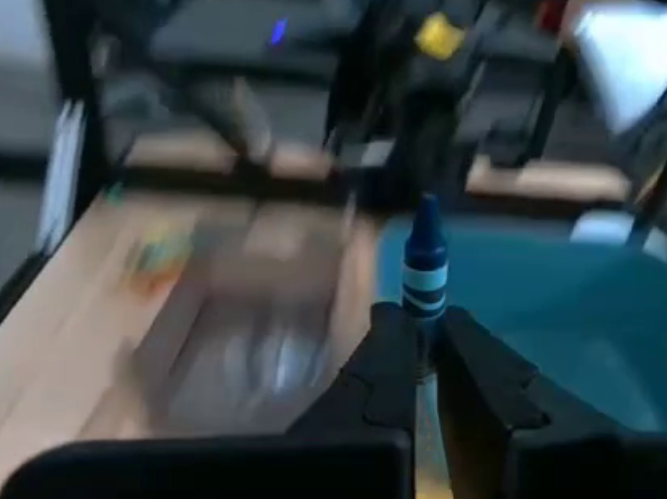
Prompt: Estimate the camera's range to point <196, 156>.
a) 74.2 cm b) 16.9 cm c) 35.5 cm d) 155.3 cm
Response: a) 74.2 cm

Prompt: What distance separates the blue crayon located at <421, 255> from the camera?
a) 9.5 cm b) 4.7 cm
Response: a) 9.5 cm

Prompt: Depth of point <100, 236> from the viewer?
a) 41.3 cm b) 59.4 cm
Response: b) 59.4 cm

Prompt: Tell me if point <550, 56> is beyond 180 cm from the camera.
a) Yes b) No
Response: b) No

